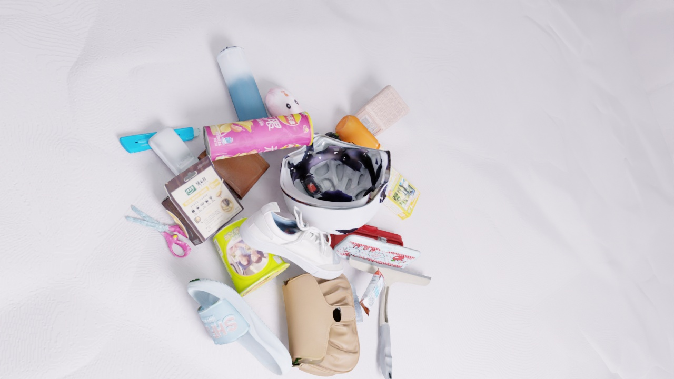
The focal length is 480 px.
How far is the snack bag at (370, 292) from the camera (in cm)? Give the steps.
Opposite edges: (382, 274), (363, 309)
Actual span across the view ~ 8.5 cm
Apparent span = sqrt((382 - 363)**2 + (309 - 274)**2) = 40 px
Depth = focal length * actual span / apparent span = 480 * 8.5 / 40 = 102.0 cm
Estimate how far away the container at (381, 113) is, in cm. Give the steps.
Opposite edges: (364, 126), (400, 96)
Actual span across the view ~ 11.9 cm
Apparent span = sqrt((400 - 364)**2 + (126 - 96)**2) = 47 px
Depth = focal length * actual span / apparent span = 480 * 11.9 / 47 = 121.5 cm
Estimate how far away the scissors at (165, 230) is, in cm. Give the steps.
Opposite edges: (131, 206), (190, 251)
Actual span across the view ~ 13.7 cm
Apparent span = sqrt((190 - 131)**2 + (251 - 206)**2) = 74 px
Depth = focal length * actual span / apparent span = 480 * 13.7 / 74 = 88.9 cm
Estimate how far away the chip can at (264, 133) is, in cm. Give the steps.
Opposite edges: (204, 144), (313, 128)
Actual span across the view ~ 21.9 cm
Apparent span = sqrt((313 - 204)**2 + (144 - 128)**2) = 110 px
Depth = focal length * actual span / apparent span = 480 * 21.9 / 110 = 95.6 cm
